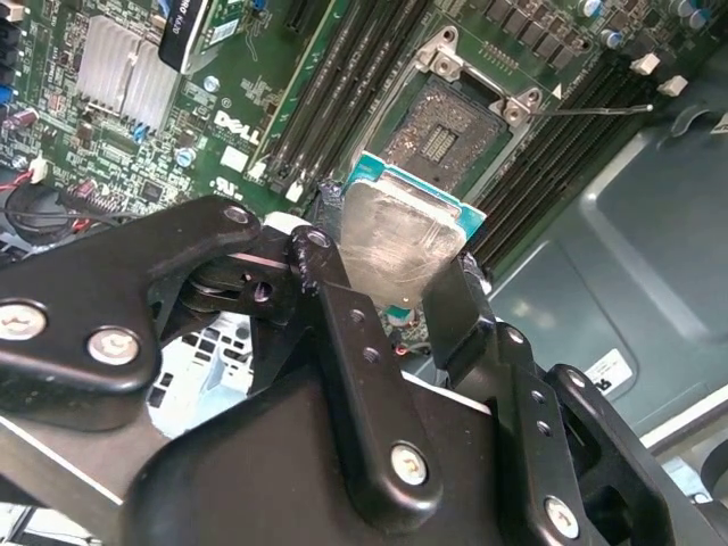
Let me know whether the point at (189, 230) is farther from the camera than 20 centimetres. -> No.
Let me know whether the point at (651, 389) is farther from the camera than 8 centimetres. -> Yes.
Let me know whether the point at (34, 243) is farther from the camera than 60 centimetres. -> No.
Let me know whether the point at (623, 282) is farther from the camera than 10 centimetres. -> Yes.
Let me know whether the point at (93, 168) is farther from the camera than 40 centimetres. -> No.
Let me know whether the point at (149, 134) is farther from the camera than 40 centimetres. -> No.
